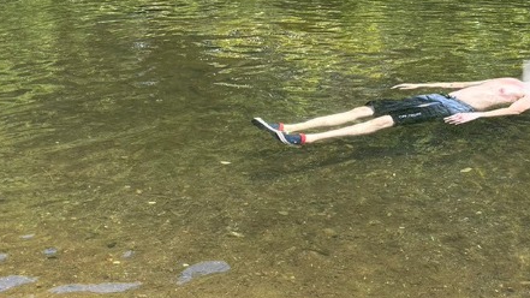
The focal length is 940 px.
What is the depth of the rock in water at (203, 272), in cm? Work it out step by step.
Opposite edges: (177, 279), (229, 265)
Physical size ≈ 20.5 cm
Size in the image = √((229 - 177)² + (279 - 265)²) = 54 px
Depth = focal length · physical size / size in the image = 940 · 20.5 / 54 = 356.9 cm
